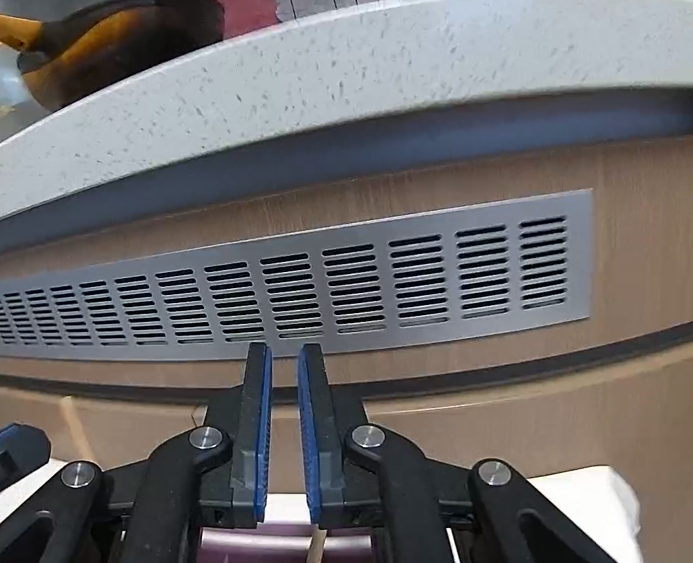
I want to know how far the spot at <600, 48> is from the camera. I'd say 0.154 m.
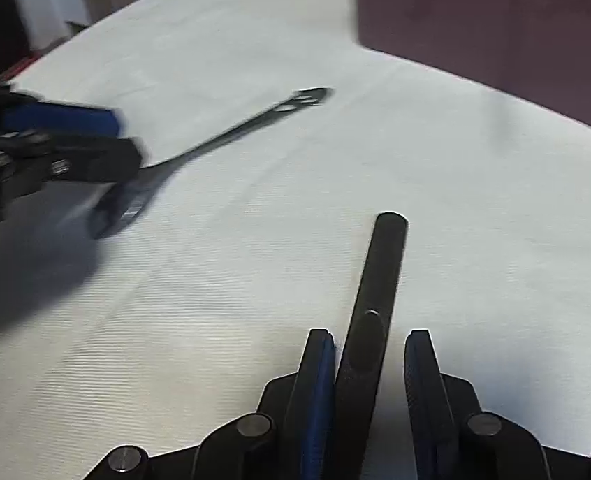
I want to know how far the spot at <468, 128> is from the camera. I'd say 0.187 m.
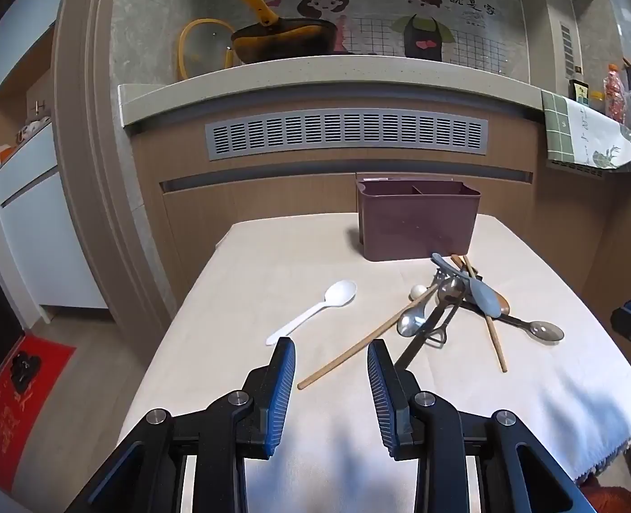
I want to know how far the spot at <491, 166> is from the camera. I'd say 0.500 m.
